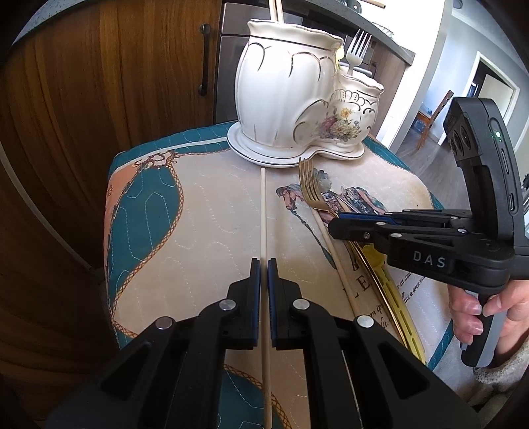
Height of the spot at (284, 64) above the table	4.5 in
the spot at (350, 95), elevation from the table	3.7 in
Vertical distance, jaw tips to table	0.6 in
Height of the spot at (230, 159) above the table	0.0 in
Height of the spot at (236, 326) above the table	2.2 in
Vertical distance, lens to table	5.5 in
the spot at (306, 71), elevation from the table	4.4 in
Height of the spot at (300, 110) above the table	3.1 in
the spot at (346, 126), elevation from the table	2.4 in
